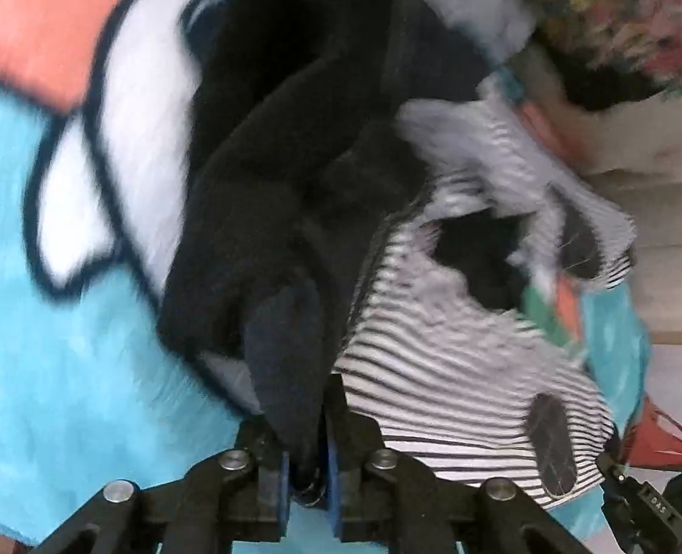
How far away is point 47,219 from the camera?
0.089m

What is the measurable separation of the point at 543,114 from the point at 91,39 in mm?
347

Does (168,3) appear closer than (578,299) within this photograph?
Yes

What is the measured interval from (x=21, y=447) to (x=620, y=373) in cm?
62.3

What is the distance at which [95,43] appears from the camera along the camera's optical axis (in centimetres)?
9.7

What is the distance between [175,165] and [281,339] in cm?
7.3

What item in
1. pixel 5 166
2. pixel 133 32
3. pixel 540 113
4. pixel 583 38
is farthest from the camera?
pixel 540 113

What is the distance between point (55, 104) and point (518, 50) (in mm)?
311

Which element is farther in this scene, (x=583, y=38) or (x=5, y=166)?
(x=583, y=38)

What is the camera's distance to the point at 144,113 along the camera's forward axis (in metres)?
0.109

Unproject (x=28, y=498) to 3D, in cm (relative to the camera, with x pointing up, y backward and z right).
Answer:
(-7.3, -7.4, -10.0)

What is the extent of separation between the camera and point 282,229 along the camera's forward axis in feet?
0.319

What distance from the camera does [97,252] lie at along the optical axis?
0.325ft

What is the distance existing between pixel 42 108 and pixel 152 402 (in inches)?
4.24

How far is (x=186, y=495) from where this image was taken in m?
0.061

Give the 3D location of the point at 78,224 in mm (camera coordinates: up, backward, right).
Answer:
(17, -96, -81)

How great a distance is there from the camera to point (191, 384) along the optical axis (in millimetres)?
113

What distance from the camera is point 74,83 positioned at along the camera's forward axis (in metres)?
0.093

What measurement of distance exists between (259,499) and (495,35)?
1.052 ft

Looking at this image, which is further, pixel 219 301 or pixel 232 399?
pixel 232 399

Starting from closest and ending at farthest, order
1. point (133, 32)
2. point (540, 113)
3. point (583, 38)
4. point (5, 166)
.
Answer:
point (5, 166) → point (133, 32) → point (583, 38) → point (540, 113)

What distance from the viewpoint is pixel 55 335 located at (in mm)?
89

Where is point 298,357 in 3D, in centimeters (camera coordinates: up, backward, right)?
(-1.9, -8.9, -1.0)
